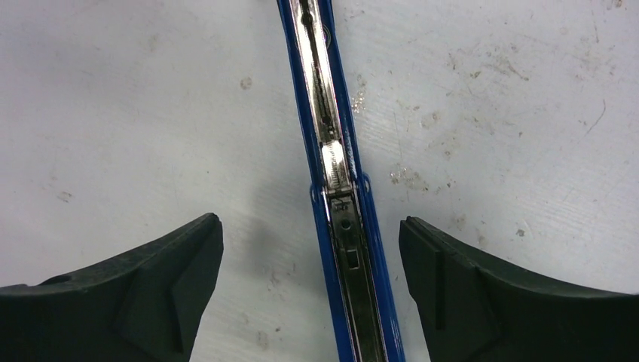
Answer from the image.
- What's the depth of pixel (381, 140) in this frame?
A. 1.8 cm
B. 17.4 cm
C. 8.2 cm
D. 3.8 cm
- B
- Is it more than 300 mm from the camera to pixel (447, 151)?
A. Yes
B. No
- B
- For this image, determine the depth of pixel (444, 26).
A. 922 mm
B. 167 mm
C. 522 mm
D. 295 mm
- B
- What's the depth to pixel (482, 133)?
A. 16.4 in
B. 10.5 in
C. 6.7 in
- C
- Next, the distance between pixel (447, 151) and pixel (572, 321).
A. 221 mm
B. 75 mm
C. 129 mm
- C
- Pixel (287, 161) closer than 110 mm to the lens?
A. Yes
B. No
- B
